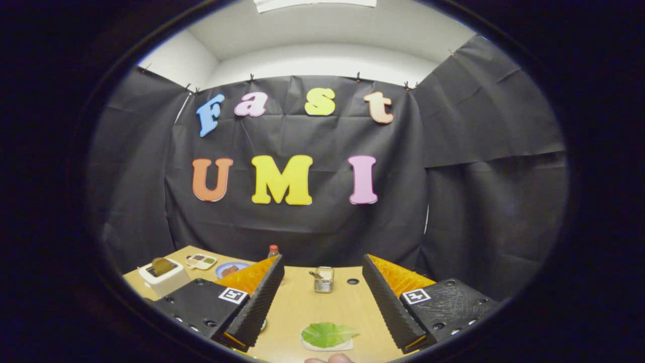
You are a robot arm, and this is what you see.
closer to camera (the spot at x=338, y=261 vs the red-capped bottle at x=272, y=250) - the red-capped bottle at x=272, y=250
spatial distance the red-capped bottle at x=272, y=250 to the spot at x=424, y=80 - 59.4 inches
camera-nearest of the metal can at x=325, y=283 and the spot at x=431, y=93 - the metal can at x=325, y=283
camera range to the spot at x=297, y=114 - 36.5 inches
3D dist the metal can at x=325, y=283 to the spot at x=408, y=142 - 39.9 inches
